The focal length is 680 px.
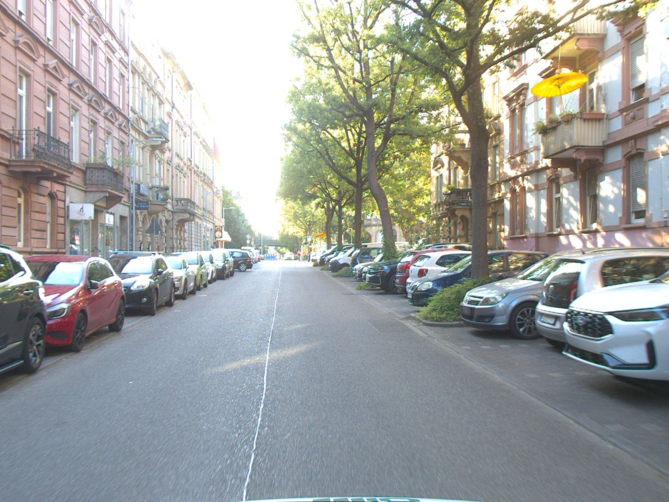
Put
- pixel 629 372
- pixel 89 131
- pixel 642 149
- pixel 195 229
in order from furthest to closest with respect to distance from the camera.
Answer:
1. pixel 195 229
2. pixel 89 131
3. pixel 642 149
4. pixel 629 372

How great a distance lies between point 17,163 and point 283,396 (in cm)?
1736

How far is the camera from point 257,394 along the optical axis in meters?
7.32

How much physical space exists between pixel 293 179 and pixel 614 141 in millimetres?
29431

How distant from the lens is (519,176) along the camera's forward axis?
31952 mm

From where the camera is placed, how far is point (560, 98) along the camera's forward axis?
27655 millimetres

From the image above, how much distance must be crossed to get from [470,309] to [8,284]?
25.0 ft

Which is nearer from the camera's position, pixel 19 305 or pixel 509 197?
pixel 19 305

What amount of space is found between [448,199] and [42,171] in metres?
25.9

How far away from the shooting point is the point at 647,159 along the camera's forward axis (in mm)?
20990

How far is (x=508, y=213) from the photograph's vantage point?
110 feet

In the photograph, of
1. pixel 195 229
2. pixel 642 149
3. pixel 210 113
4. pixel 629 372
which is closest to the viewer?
pixel 629 372

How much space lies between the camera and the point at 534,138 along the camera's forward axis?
30181 millimetres

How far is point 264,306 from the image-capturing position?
62.8 feet

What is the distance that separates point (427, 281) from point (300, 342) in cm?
577

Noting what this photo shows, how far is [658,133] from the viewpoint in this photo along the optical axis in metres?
20.4

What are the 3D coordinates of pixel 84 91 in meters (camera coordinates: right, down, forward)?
(-10.74, -6.50, 28.89)

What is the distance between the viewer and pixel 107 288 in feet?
40.4

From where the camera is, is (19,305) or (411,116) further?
(411,116)

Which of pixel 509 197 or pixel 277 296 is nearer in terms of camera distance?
pixel 277 296

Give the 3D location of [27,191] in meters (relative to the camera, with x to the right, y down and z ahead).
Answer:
(-10.53, -1.95, 23.10)

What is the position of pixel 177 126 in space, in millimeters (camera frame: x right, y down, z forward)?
(-12367, -9313, 52878)

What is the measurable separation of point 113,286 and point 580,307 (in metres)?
8.68
